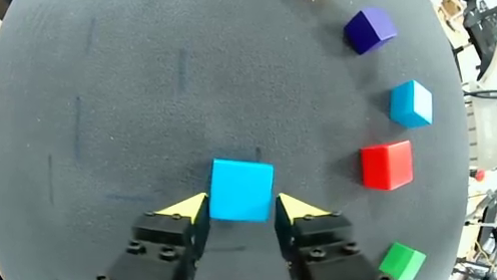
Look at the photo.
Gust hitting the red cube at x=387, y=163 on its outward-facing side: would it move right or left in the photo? Left
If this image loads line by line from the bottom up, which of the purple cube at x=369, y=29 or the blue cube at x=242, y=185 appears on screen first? The blue cube
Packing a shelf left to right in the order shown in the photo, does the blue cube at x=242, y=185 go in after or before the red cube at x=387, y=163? Before
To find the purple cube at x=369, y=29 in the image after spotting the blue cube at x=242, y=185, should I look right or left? Right
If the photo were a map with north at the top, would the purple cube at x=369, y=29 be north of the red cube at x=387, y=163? Yes
